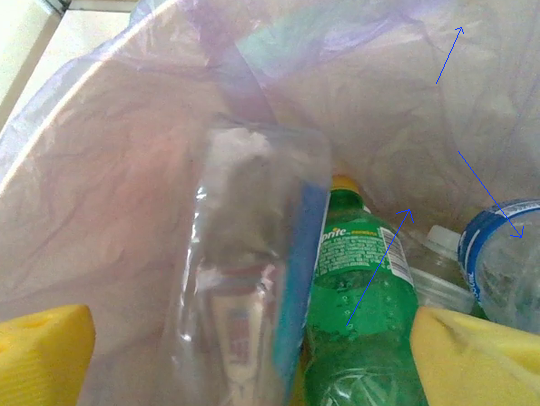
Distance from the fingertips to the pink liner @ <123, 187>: 3.1 inches.
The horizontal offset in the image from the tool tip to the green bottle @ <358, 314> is 1.9 inches to the right.
